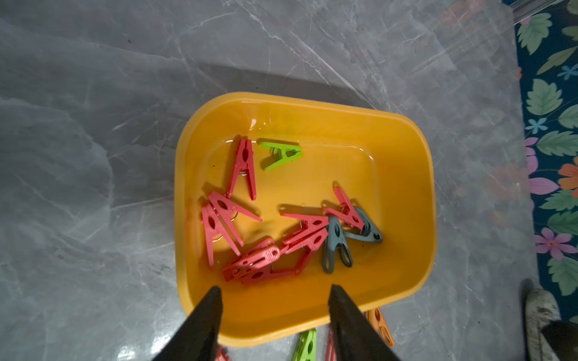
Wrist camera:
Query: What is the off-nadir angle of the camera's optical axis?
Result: 24 degrees
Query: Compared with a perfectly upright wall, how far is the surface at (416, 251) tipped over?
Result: 5 degrees
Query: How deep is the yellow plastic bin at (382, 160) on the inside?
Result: 64 mm
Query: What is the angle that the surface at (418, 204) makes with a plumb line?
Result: 6 degrees
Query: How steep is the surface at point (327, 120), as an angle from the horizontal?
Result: 84 degrees
